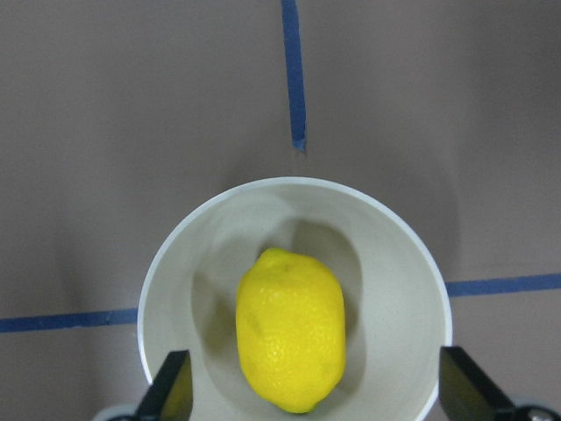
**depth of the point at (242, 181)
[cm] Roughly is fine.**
26 cm.

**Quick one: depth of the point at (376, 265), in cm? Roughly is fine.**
25 cm.

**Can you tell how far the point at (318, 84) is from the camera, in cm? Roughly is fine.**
25 cm.

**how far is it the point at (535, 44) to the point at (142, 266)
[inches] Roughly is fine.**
11 in.

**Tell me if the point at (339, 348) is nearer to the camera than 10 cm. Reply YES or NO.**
NO.

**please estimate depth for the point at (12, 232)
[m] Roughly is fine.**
0.27 m.

